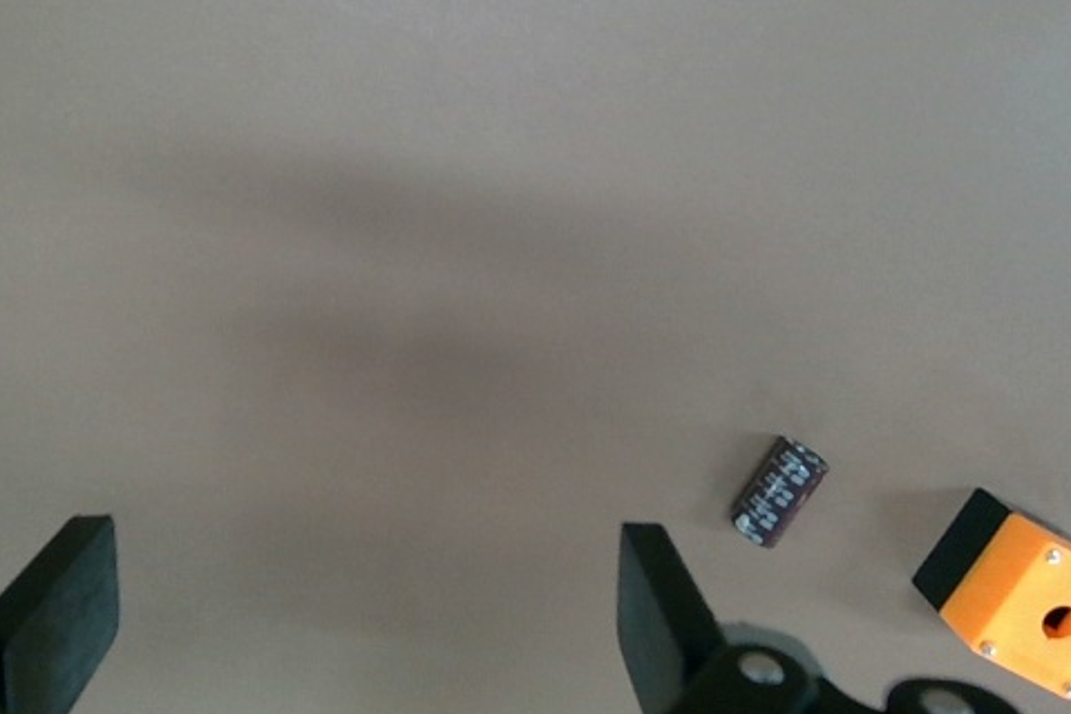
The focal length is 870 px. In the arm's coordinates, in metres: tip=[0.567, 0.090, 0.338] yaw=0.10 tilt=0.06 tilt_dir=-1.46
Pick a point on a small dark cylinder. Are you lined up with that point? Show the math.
Small dark cylinder: pixel (779, 491)
Where the gripper would land: (407, 233)
Gap right in the picture: about 0.216 m
Gap up in the picture: about -0.153 m
Picture right, in the arm's axes = (cos(yaw), sin(yaw)) = (cos(0.10), sin(0.10)) = (0.995, 0.100)
Picture up, in the arm's axes = (-sin(yaw), cos(yaw)) = (-0.100, 0.995)
Move = gap right * picture right + gap up * picture up = 0.216 * (0.995, 0.100) + (-0.153) * (-0.100, 0.995) = (0.230, -0.131) m
Goal = tip + move = (0.567, 0.090) + (0.230, -0.131) = (0.797, -0.041) m
Length of the move = sqrt(0.230^2 + (-0.131)^2) = 0.265 m
Lined up (within 0.02 m)? 0.265 >= 0.02, so no
